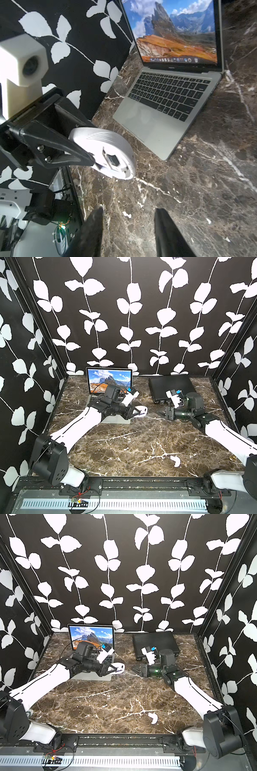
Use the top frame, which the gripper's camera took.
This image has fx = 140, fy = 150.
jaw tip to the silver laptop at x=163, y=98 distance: 0.35 m
